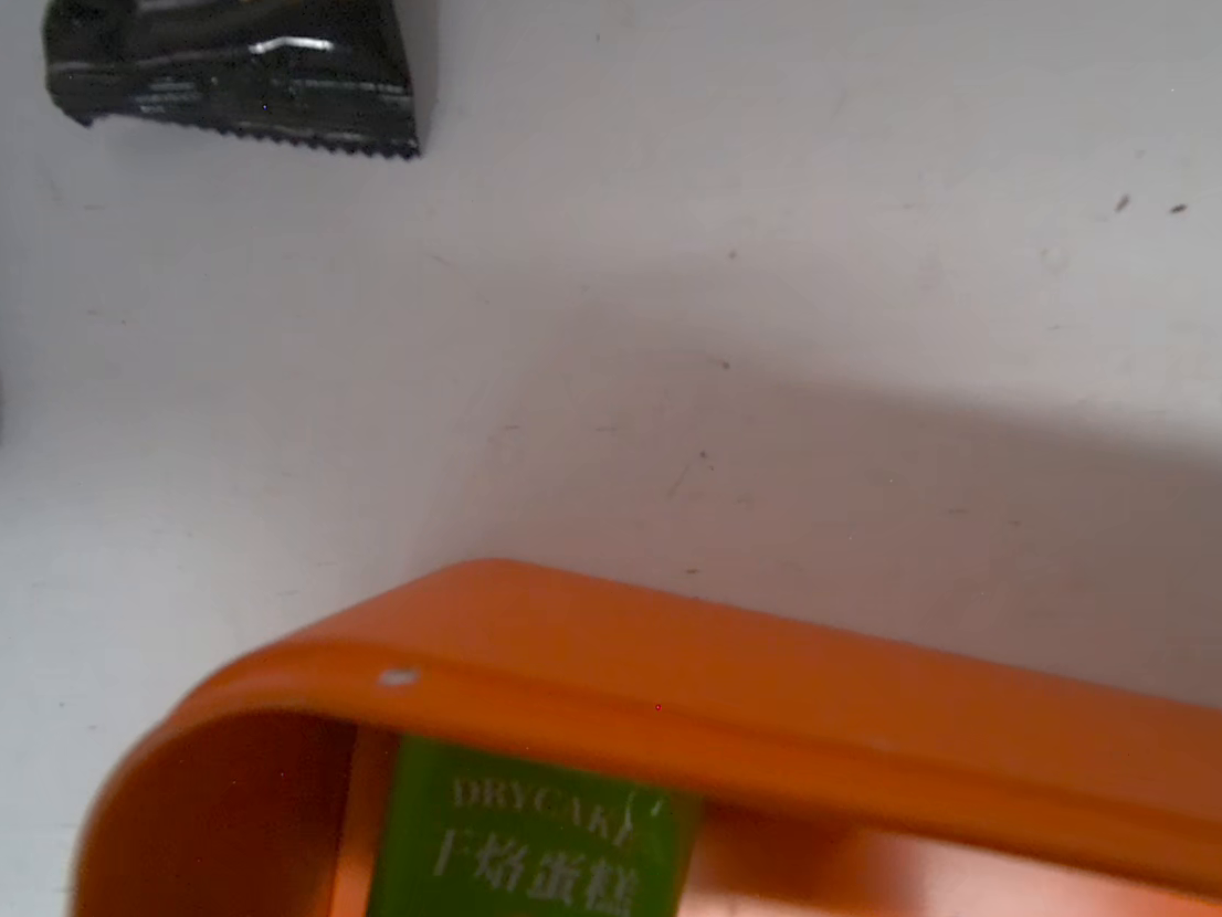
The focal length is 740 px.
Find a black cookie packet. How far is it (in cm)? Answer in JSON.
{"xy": [218, 16], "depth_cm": 10.5}
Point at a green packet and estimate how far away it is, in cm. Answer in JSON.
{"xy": [527, 886], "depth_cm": 10.1}
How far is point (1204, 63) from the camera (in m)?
0.102
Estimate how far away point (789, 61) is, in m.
0.107
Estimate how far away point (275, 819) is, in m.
0.097
